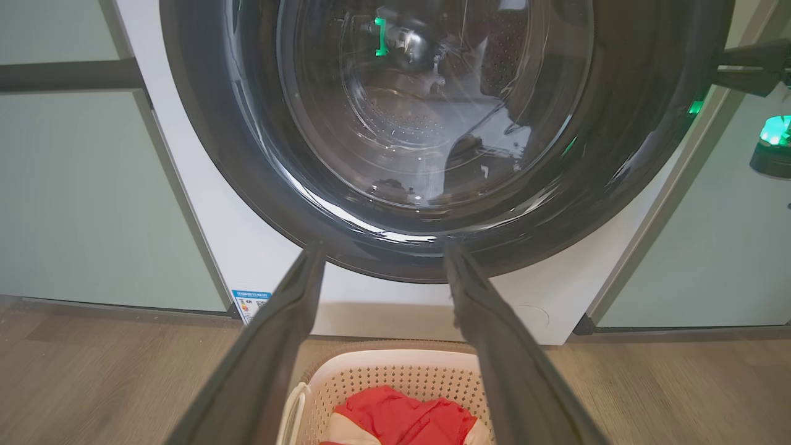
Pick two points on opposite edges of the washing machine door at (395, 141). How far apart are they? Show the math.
Physical size ≈ 47.6 cm
Opposite edges: (201, 141), (679, 141)
Apparent size = 679 - 201 = 478 px
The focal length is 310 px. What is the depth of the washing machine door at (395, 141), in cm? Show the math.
Depth = focal length · physical size / apparent size = 310 · 47.6 / 478 = 30.9 cm
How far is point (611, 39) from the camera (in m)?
0.262
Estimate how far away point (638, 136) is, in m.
0.291
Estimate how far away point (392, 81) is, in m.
0.328
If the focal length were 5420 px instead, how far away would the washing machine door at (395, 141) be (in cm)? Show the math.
Depth = focal length · physical size / apparent size = 5420 · 47.6 / 478 = 539.7 cm
